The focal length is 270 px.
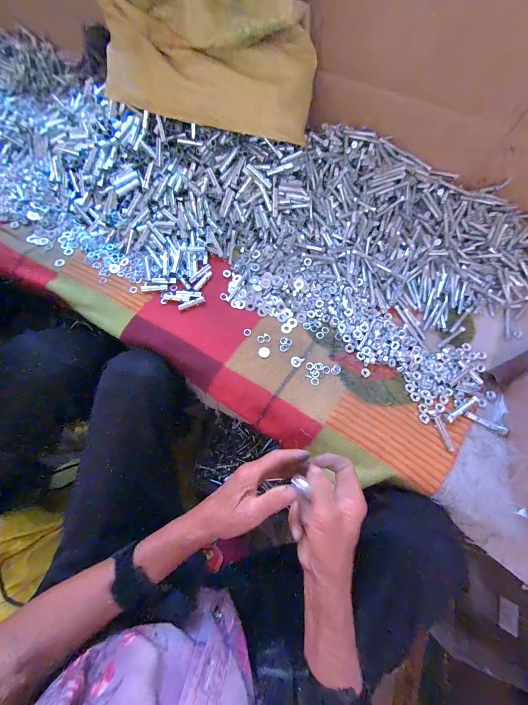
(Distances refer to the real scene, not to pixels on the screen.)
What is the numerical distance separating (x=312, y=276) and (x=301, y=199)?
0.471 ft

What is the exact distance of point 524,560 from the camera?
351mm

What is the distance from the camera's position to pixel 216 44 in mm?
388

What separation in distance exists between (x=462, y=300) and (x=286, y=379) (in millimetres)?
320

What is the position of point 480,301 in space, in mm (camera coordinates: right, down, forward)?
(356, -83, 444)

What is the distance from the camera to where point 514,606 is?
502 millimetres

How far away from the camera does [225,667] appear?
0.262 m

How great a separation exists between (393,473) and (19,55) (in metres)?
1.151

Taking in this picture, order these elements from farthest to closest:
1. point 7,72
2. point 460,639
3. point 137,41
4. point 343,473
point 7,72, point 460,639, point 137,41, point 343,473

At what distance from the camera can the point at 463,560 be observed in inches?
22.99

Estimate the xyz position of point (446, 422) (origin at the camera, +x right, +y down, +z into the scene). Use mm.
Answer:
(258, 99, 382)

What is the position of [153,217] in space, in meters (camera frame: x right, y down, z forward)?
(-0.194, -0.236, 0.475)

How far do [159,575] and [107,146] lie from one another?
631 mm

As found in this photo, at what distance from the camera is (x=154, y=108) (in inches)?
17.30

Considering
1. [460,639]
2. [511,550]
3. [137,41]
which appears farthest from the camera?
[460,639]

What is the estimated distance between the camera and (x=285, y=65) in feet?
1.301

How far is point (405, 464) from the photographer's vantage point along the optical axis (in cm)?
37.3

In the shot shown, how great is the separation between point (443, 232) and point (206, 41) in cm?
46.8

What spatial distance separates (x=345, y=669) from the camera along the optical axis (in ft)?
0.771

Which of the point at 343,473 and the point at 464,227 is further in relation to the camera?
the point at 464,227

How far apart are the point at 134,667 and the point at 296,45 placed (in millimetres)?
759

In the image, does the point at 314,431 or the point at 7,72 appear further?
the point at 7,72

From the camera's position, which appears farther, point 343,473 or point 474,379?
point 474,379
